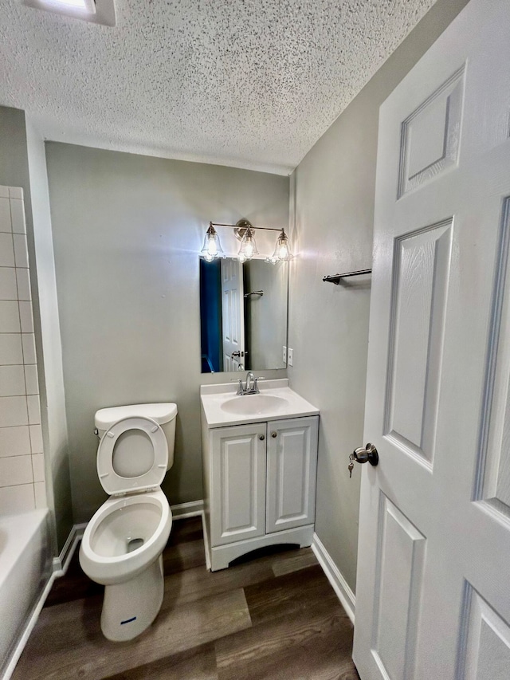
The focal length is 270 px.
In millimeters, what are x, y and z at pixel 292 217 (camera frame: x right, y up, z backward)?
(256, 830, -1834)

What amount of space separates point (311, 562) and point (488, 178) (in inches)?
73.9

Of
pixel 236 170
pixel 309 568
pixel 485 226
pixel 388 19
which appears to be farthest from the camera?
pixel 236 170

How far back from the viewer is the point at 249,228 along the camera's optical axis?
1734mm

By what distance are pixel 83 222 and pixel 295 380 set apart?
5.31 feet

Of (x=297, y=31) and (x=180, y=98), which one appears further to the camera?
(x=180, y=98)

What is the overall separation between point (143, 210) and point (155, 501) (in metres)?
1.67

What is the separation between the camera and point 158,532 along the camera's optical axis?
4.06 feet

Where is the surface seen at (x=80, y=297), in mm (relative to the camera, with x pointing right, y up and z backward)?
(-1023, 248, -1594)

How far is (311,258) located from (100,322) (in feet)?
4.33

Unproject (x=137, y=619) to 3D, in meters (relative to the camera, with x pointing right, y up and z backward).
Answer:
(-0.52, -1.23, -1.19)

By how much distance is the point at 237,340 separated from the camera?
1876 millimetres

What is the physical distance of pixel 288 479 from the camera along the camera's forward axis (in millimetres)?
1554

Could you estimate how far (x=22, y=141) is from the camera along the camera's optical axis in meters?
1.28

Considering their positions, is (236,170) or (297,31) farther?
(236,170)

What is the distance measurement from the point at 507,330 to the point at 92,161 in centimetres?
201

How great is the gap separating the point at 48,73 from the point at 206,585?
95.3 inches

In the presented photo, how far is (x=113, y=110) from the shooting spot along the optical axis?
1273mm

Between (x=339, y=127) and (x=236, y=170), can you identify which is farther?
(x=236, y=170)

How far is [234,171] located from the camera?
69.4 inches

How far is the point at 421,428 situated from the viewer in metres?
0.68

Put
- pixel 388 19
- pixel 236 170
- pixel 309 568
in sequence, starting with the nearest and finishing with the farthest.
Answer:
pixel 388 19
pixel 309 568
pixel 236 170

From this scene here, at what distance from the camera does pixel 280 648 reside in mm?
1140
